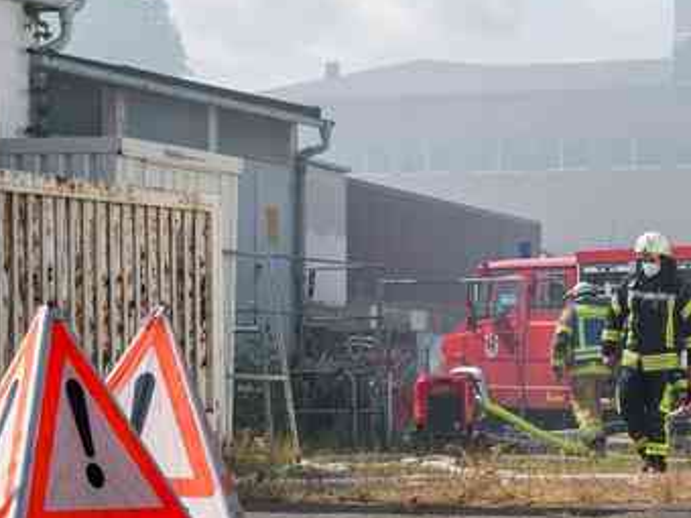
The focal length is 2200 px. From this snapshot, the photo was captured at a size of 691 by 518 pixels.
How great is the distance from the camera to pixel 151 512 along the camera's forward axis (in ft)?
24.2

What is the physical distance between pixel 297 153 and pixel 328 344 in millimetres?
4525

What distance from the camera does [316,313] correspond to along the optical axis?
3015 cm

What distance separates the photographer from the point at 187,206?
1841 centimetres

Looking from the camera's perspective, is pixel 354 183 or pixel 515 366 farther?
pixel 354 183

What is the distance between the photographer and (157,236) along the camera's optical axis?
18.0m

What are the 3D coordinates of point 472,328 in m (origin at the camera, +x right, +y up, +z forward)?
(1.53, -0.83, 26.51)

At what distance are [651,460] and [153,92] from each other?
14.1 meters

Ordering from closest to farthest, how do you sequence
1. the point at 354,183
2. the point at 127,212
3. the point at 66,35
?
1. the point at 127,212
2. the point at 66,35
3. the point at 354,183

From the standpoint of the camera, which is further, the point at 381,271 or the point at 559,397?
the point at 381,271

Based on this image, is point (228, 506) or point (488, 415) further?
point (488, 415)

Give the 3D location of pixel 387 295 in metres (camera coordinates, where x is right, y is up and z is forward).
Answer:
(0.81, -0.71, 42.98)

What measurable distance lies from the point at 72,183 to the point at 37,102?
32.7 ft

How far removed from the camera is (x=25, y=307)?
54.7 feet

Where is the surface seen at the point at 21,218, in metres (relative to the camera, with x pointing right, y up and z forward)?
(-2.43, 0.31, 16.62)

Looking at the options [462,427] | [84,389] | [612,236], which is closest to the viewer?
[84,389]

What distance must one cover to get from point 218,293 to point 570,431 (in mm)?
6798

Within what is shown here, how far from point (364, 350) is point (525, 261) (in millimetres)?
2280

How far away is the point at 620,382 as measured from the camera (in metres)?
16.6

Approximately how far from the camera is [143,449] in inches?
293

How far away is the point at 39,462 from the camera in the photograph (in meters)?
7.19

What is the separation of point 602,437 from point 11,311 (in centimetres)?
621

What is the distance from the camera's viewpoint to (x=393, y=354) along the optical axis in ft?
92.0
